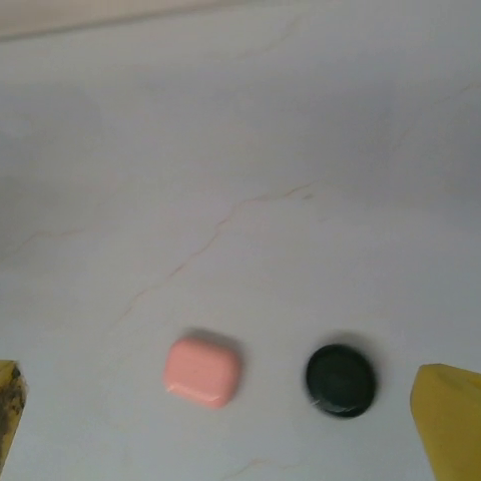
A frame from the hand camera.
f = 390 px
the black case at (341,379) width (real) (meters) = 0.046
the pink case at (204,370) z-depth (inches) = 11.9
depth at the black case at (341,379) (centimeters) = 26.4
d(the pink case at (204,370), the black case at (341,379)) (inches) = 3.9
